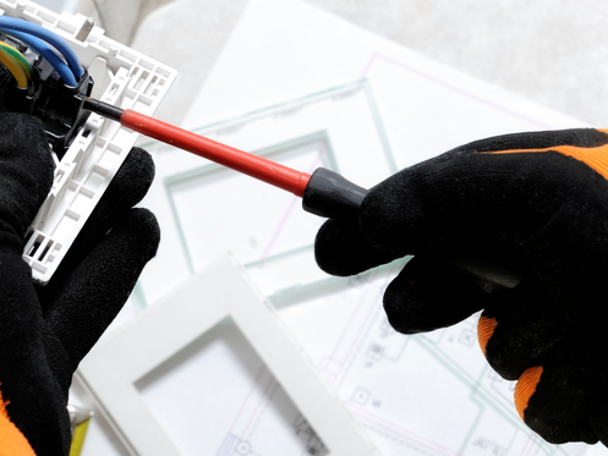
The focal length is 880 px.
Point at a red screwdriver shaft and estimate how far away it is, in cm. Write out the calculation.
Location: (214, 150)
Endpoints: (91, 106), (307, 183)
Size in the image = √((307 - 91)² + (183 - 106)²) = 229 px
True size ≈ 9.3 cm
Distance = focal length · true size / size in the image = 880 · 9.3 / 229 = 35.7 cm
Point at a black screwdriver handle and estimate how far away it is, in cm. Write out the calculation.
Location: (348, 207)
Endpoints: (308, 185), (518, 284)
Size in the image = √((518 - 308)² + (284 - 185)²) = 232 px
True size ≈ 9.4 cm
Distance = focal length · true size / size in the image = 880 · 9.4 / 232 = 35.7 cm
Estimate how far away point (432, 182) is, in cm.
36.6
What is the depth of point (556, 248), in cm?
35.4
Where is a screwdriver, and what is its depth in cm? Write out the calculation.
Location: (294, 181)
Endpoints: (88, 99), (520, 280)
Size in the image = √((520 - 88)² + (280 - 99)²) = 468 px
True size ≈ 19.0 cm
Distance = focal length · true size / size in the image = 880 · 19.0 / 468 = 35.7 cm
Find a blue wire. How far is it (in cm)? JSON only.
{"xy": [45, 55], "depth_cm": 35.9}
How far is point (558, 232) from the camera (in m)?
0.352
